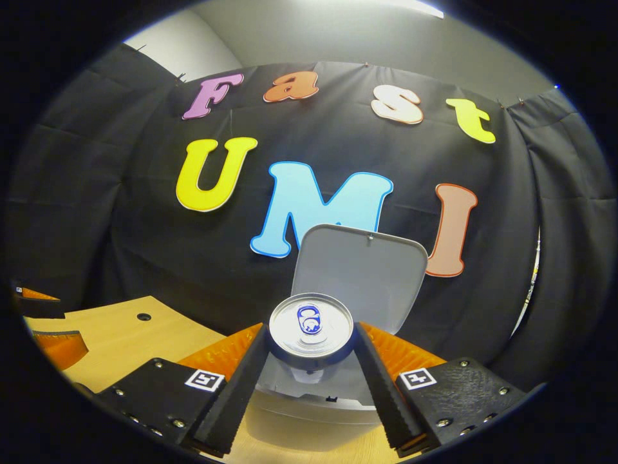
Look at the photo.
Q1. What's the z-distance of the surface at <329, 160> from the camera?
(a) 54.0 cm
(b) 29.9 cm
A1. a

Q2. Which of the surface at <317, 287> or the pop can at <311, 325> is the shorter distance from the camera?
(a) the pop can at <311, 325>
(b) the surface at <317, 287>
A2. a

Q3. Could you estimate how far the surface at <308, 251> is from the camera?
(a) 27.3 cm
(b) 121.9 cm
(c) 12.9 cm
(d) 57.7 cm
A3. a

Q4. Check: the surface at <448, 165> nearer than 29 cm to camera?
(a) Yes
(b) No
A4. b

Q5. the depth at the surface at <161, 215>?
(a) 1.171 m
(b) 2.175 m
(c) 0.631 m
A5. c

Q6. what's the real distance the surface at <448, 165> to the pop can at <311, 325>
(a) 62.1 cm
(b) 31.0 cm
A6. a

